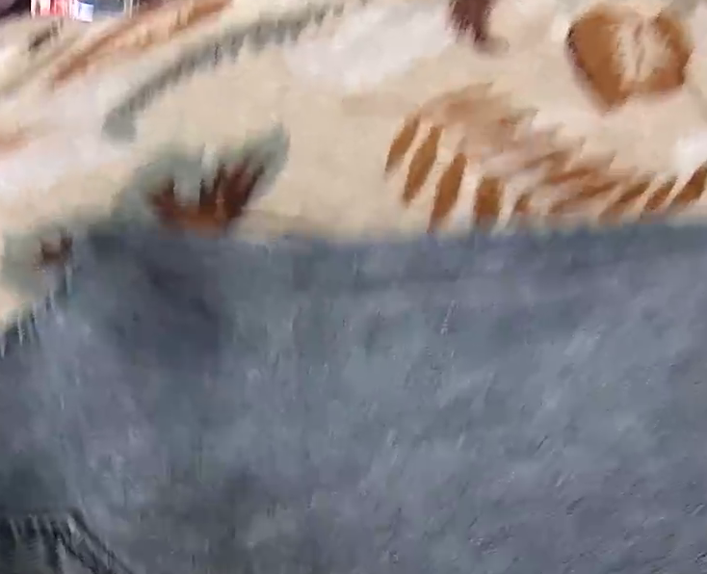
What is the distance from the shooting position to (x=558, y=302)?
0.184 m

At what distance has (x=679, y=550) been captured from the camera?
128 millimetres

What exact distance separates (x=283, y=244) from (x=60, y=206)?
14.2 centimetres

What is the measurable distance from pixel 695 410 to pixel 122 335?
177 millimetres

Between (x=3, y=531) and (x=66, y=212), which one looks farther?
(x=66, y=212)

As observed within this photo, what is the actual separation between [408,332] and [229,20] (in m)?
0.339

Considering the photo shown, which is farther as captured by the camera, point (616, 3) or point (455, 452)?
point (616, 3)

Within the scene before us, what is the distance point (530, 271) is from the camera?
0.638 feet

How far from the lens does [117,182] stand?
282mm

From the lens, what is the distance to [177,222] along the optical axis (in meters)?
0.253

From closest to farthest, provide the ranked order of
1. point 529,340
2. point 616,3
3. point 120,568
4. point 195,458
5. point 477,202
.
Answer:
point 120,568 → point 195,458 → point 529,340 → point 477,202 → point 616,3

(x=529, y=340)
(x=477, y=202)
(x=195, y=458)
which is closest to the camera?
(x=195, y=458)

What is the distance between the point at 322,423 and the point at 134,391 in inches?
2.24

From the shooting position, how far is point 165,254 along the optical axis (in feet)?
0.647

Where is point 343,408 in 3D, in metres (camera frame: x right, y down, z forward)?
(-0.003, 0.035, 0.167)

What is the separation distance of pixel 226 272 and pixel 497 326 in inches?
3.60

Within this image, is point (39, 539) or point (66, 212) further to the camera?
point (66, 212)

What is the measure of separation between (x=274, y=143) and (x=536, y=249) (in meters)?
0.144

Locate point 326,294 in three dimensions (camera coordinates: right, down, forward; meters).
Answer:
(-0.009, 0.002, 0.194)

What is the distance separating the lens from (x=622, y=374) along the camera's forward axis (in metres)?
0.164

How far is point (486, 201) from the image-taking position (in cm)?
24.8

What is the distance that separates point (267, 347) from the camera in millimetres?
183

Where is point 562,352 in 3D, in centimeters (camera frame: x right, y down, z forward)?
(6.4, 1.8, 17.2)
